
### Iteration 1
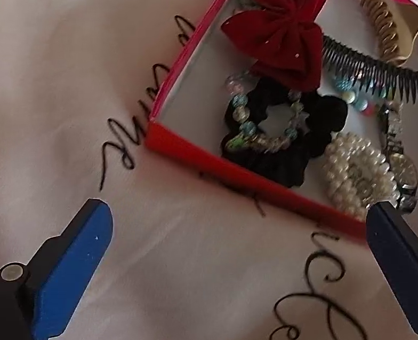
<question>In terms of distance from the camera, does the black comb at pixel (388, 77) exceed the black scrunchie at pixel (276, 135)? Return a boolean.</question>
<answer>true</answer>
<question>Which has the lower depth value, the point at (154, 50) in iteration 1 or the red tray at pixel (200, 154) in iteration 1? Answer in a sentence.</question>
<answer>From the camera's viewpoint, the closer of the point at (154, 50) in iteration 1 and the red tray at pixel (200, 154) in iteration 1 is the red tray at pixel (200, 154) in iteration 1.</answer>

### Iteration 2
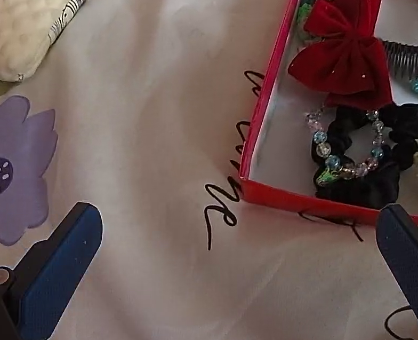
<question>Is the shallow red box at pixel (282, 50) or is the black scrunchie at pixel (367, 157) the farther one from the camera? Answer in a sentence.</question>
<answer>From the camera's viewpoint, the farther of the shallow red box at pixel (282, 50) and the black scrunchie at pixel (367, 157) is the shallow red box.</answer>
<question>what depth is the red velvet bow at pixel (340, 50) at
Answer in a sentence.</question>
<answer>The red velvet bow at pixel (340, 50) appears at a camera distance of 0.199m.</answer>
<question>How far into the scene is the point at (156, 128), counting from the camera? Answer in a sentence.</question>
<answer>The point at (156, 128) appears at a camera distance of 0.223m.</answer>
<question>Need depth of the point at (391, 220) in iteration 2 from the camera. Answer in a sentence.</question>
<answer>Judging by eye, the point at (391, 220) in iteration 2 is 0.097m from the camera.</answer>
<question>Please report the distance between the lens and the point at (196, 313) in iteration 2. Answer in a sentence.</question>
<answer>The depth at the point at (196, 313) in iteration 2 is 0.157m.</answer>
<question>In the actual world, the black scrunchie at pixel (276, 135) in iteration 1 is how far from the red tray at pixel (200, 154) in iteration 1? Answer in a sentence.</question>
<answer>The Euclidean distance from the black scrunchie at pixel (276, 135) in iteration 1 to the red tray at pixel (200, 154) in iteration 1 measures 0.054m.</answer>
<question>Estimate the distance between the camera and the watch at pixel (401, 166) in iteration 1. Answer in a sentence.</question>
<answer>The picture puts the watch at pixel (401, 166) in iteration 1 at a depth of 0.208m.</answer>
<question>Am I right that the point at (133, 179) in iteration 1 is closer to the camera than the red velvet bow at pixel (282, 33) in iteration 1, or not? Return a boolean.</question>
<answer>true</answer>
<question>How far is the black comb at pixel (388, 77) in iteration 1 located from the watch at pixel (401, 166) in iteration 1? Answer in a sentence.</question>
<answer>Going straight from the black comb at pixel (388, 77) in iteration 1 to the watch at pixel (401, 166) in iteration 1 covers 0.073m.</answer>
